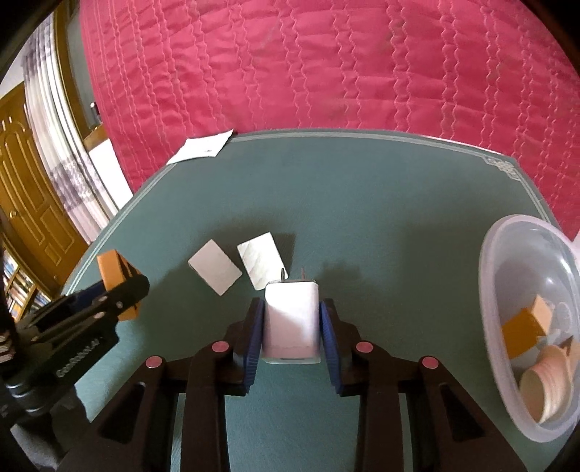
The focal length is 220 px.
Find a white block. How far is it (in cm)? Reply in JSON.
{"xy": [210, 261], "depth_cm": 18.4}
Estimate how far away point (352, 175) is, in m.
0.273
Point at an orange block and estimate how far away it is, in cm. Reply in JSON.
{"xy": [115, 269], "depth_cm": 13.4}
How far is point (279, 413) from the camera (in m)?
0.115
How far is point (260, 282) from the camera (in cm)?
18.0
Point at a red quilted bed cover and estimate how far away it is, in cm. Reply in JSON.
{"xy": [226, 68], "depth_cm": 34.5}
